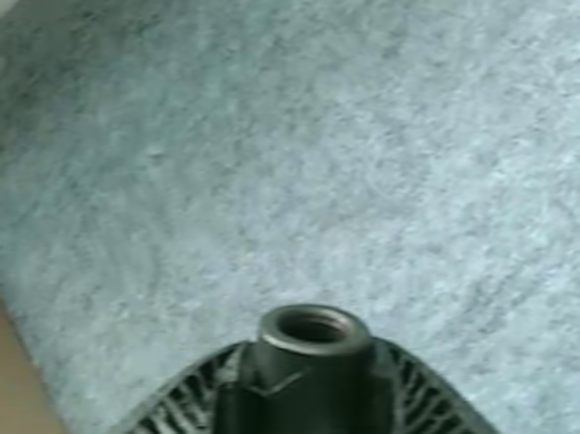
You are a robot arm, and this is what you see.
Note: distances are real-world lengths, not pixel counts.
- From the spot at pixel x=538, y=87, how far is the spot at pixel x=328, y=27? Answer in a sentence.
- I'd say 8.7 centimetres.
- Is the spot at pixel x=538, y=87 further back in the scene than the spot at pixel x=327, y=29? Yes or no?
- No
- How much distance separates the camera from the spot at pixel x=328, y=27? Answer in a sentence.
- It's 26.2 centimetres away.
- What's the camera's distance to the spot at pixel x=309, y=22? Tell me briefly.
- Depth: 26.8 centimetres.
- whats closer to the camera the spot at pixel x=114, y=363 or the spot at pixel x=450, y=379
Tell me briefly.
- Going with the spot at pixel x=450, y=379.
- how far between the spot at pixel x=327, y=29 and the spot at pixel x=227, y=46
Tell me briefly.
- About 4.5 centimetres.
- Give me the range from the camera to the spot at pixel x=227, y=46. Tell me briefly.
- 28.7 centimetres, roughly.
